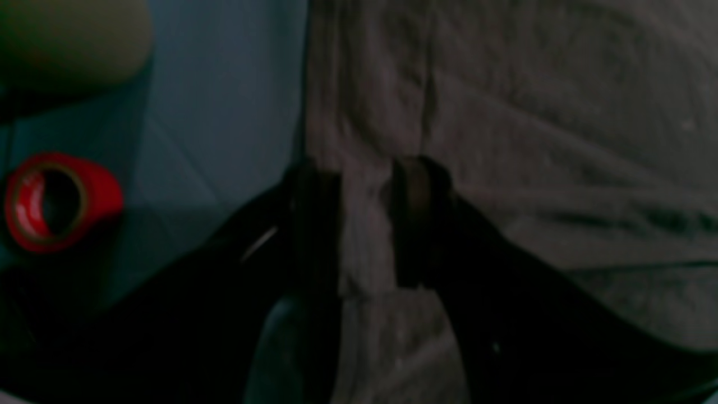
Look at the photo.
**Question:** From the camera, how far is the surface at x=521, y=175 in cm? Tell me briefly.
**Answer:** Roughly 16.6 centimetres.

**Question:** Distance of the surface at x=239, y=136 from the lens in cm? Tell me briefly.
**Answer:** About 16.0 centimetres from the camera.

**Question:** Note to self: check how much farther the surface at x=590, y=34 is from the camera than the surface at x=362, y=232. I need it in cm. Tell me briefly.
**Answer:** That's about 2.6 centimetres.

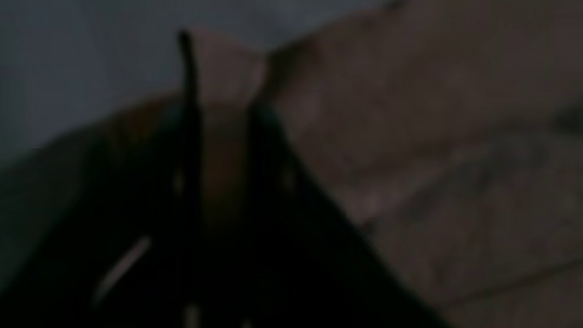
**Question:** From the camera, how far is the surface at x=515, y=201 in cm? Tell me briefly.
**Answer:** Roughly 19.7 centimetres.

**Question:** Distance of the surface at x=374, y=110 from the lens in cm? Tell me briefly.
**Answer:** About 17.5 centimetres from the camera.

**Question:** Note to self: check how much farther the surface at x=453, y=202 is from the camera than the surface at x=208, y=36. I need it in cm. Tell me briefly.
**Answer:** That's about 2.6 centimetres.

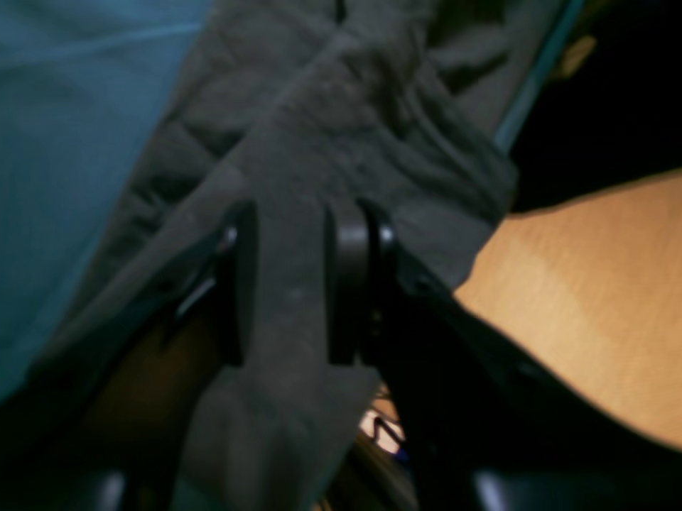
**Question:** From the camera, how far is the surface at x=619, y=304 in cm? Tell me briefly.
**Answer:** Roughly 116.0 centimetres.

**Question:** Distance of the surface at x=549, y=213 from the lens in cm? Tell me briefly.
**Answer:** About 112.2 centimetres from the camera.

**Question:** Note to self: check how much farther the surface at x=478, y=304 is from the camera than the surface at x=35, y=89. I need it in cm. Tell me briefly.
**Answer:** That's about 88.7 centimetres.

